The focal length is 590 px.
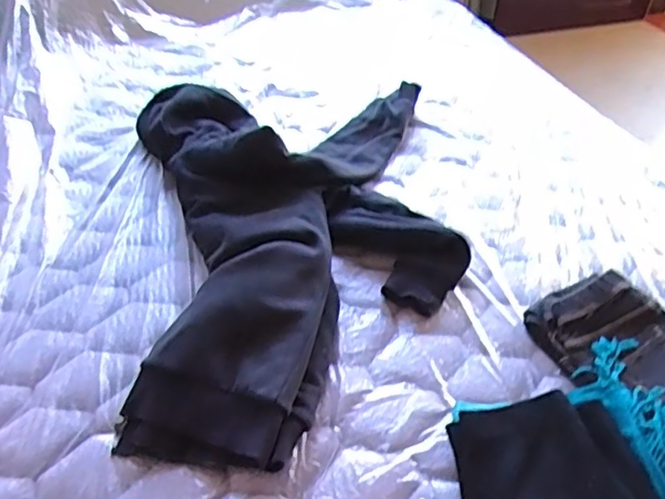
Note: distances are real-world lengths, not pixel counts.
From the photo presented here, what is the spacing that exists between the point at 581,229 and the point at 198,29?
1.136 meters

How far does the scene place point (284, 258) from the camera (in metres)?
0.833

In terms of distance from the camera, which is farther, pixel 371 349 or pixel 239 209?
pixel 239 209

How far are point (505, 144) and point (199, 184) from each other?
619mm

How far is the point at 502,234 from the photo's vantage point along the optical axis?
1019 mm

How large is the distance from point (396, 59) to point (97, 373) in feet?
3.389

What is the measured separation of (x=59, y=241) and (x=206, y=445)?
492 mm

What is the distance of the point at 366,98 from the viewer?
1355 mm

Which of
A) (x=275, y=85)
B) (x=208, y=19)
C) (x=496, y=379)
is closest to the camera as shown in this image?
(x=496, y=379)

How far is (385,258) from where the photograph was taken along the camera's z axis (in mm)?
968

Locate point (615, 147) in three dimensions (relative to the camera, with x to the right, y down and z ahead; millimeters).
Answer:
(563, -204, 1183)

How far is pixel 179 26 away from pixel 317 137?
62.9 cm

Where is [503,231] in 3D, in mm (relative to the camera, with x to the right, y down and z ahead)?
(296, -31, 1025)

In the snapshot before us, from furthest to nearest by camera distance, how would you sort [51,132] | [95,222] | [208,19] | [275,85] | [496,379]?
[208,19], [275,85], [51,132], [95,222], [496,379]

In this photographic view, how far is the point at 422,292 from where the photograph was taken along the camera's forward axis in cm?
90.2

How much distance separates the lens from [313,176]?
1.053 meters

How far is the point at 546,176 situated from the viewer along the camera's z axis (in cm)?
111.9

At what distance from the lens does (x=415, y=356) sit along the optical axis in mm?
846

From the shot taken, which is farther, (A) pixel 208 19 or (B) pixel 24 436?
(A) pixel 208 19

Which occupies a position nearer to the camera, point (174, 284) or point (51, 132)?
point (174, 284)

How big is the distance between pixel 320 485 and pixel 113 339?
378 mm

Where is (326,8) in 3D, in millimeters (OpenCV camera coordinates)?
(-17, -704, 1736)

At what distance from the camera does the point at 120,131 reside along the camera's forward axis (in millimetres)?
1258
